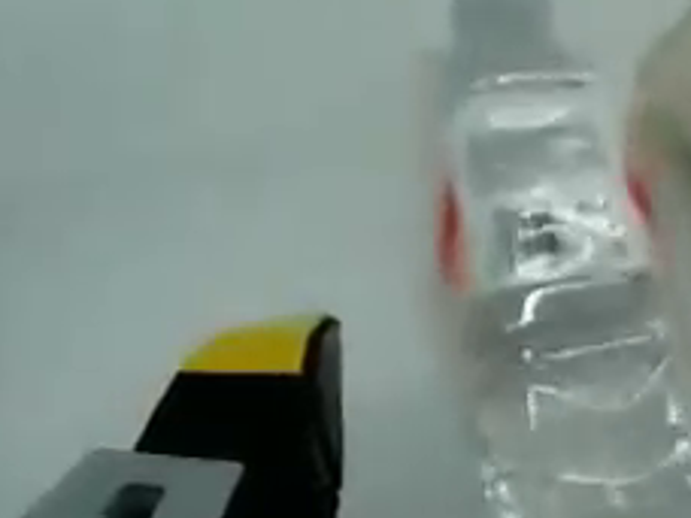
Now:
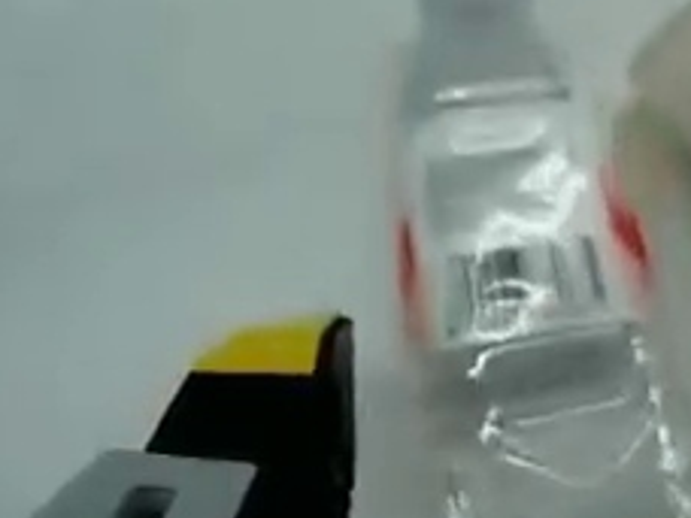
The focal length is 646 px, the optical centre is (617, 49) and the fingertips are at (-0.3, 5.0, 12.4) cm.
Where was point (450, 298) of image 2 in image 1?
[491, 252]
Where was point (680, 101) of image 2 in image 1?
[681, 98]
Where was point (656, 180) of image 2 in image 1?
[661, 175]
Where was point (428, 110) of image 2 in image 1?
[468, 93]
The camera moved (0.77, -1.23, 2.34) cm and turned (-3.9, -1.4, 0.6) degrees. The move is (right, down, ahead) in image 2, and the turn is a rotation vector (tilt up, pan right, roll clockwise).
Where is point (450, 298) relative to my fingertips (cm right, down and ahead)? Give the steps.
Match in image 1: (491, 252)
Lens distortion: too large to triangulate
Depth by eye ≈ 11.2 cm
Right of the camera ≈ -3.1 cm
Down from the camera ≈ 4.7 cm
Offset = (right, down, depth) - fingertips = (-3.1, 4.7, 11.2) - (-0.3, 5.0, 12.4) = (-2.8, -0.3, -1.2) cm
Between the fingers? maybe
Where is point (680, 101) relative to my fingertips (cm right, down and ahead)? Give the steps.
Match in image 1: (681, 98)
Lens distortion: small
Without the rotation = (681, 98) rotated by (3.9, 1.4, -0.6) degrees = (697, 53)
Disparity in y = 53 - 101 = -48 px
Pixels from centre = 53 - 49 = 4 px
Depth = (focal length * move down - pixels from centre * move ahead) / disparity = (646 * (-1.23) - 4 * 2.34) / (-48) = (-794.58 - 9.36) / (-48) = -803.94 / (-48) = 16.7 cm
Right of the camera = (x - centre x) * depth / focal length = (680 - 617) * 16.7 / 646 = 1.6 cm
Down from the camera = (y - centre y) * depth / focal length = (101 - 49) * 16.7 / 646 = 1.3 cm
Offset = (right, down, depth) - fingertips = (1.6, 1.3, 16.7) - (-0.3, 5.0, 12.4) = (1.9, -3.7, 4.3) cm
Between the fingers? no
